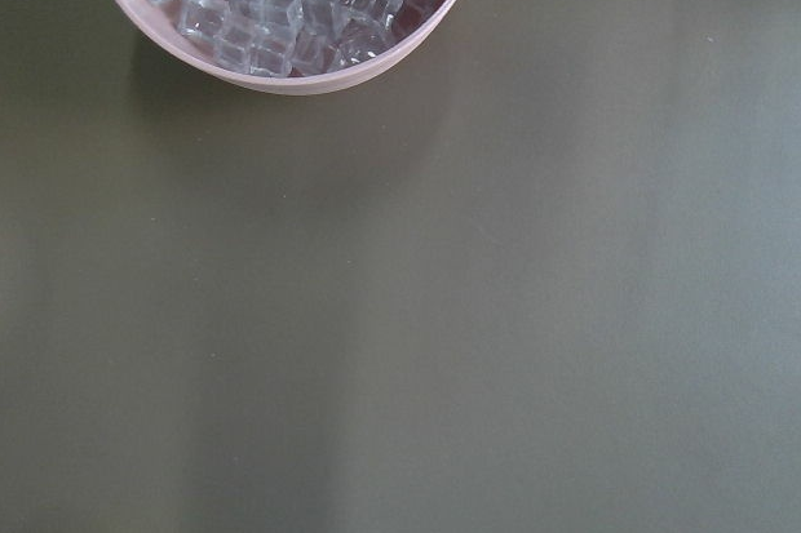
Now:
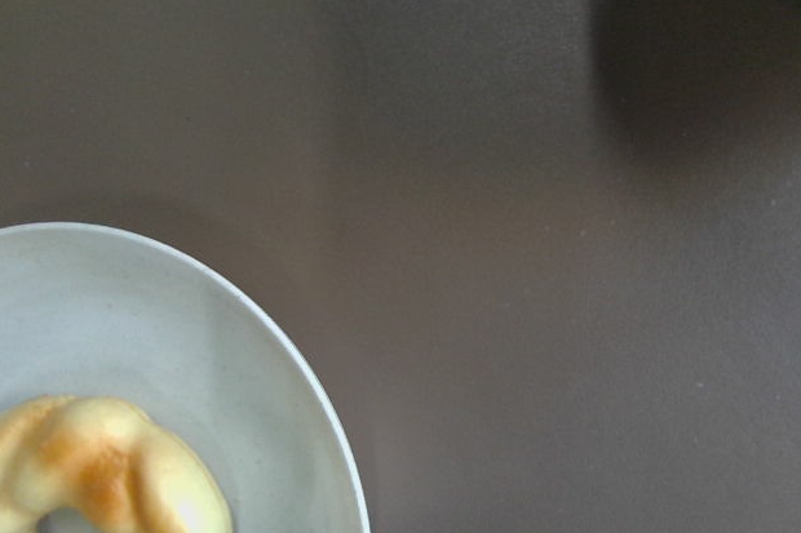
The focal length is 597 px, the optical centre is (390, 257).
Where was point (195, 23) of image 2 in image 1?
out of view
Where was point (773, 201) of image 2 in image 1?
[204, 138]
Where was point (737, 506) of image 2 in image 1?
[164, 276]
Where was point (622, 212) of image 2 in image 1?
[136, 133]
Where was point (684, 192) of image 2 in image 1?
[166, 128]
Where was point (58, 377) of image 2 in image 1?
out of view
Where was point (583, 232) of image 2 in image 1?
[117, 140]
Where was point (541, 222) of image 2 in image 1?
[98, 132]
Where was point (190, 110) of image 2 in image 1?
out of view
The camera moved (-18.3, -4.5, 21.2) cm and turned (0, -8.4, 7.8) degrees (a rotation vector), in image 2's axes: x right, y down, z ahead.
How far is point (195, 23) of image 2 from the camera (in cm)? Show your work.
Same point in image 1: out of view, so can't triangulate
Estimated depth ~ 20.8 cm
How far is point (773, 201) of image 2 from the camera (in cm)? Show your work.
Same point in image 1: (204, 138)
Lens distortion: small
Without the rotation = (204, 138) rotated by (0, 8.4, -7.8) degrees = (282, 162)
Parallax in x = 282 - 773 = -491 px
Pixels from centre = 282 - 390 = -108 px
Depth = (focal length * move right - pixels from centre * move ahead) / parallax = (597 * (-18.3) - (-108) * 21.2) / (-491) = (-10925.1 - (-2289.6)) / (-491) = -8635.5 / (-491) = 17.6 cm
